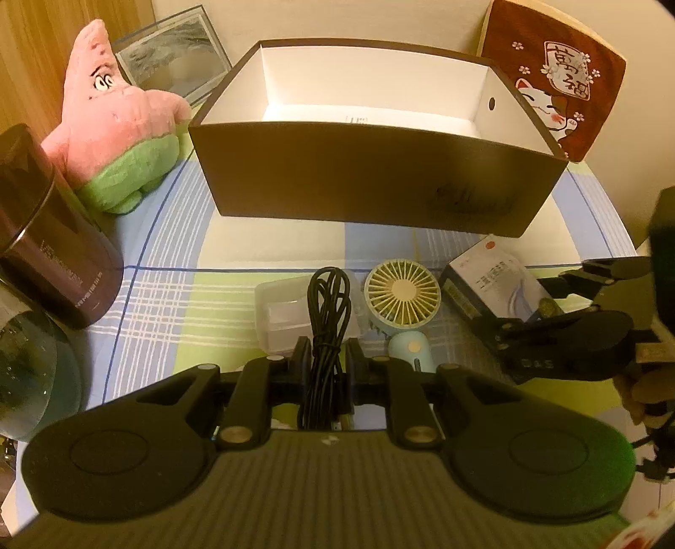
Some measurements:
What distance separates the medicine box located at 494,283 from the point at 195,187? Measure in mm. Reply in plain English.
341 millimetres or so.
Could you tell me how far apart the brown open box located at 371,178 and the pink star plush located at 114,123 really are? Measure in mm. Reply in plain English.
approx 271 millimetres
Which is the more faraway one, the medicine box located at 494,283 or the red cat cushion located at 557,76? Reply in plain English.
I'd go with the red cat cushion.
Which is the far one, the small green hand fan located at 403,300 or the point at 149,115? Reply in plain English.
I'd go with the point at 149,115.
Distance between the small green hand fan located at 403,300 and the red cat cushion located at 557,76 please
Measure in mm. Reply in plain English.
roughly 424 millimetres
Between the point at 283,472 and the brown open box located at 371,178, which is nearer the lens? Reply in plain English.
The point at 283,472 is nearer the lens.
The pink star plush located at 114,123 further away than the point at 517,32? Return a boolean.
false
